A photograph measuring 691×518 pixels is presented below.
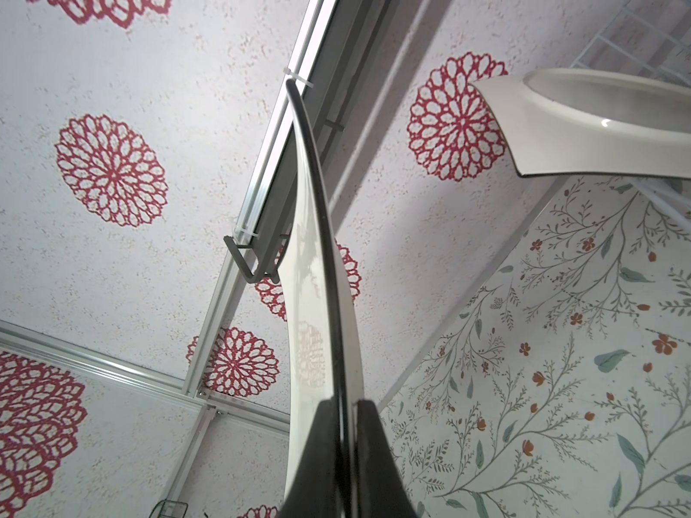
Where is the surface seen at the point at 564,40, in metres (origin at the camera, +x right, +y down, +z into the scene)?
(0.304, -0.284, 0.392)

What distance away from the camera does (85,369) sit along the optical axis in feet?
2.116

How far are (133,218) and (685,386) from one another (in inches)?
28.62

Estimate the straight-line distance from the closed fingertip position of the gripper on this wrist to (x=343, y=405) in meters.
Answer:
0.018

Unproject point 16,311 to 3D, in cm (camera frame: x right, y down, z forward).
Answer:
(-68.0, 10.1, 60.8)

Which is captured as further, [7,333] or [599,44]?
[7,333]

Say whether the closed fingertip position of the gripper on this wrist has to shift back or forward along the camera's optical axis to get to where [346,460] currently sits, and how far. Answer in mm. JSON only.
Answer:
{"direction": "back", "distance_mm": 21}

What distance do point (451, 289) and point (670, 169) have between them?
1.378 ft

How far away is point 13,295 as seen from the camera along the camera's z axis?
59.0 cm

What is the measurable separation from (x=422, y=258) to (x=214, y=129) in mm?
408

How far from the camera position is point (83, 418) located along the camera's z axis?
0.588 metres

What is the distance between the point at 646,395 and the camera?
25.9 centimetres

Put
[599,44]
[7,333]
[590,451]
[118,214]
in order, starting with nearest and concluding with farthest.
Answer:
1. [590,451]
2. [599,44]
3. [118,214]
4. [7,333]

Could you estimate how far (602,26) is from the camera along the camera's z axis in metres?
0.385

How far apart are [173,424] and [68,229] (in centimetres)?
42.6

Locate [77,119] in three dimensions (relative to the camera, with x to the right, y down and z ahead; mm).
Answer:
(-403, -197, 437)

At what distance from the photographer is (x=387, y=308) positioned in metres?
0.603

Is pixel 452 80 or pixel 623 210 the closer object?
pixel 623 210

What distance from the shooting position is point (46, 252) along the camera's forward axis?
0.544 m

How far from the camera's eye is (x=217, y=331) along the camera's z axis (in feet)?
1.923

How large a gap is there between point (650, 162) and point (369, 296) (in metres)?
0.456

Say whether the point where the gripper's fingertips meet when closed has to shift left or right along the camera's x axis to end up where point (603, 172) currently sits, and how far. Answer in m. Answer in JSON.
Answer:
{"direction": "right", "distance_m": 0.158}

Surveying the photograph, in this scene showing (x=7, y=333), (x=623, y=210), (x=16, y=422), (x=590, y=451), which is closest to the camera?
(x=590, y=451)

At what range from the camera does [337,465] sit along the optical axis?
72mm

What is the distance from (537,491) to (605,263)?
249mm

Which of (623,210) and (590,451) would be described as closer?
(590,451)

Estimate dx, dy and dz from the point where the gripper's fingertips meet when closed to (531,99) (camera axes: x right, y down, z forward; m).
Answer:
(0.150, -0.169, 0.134)
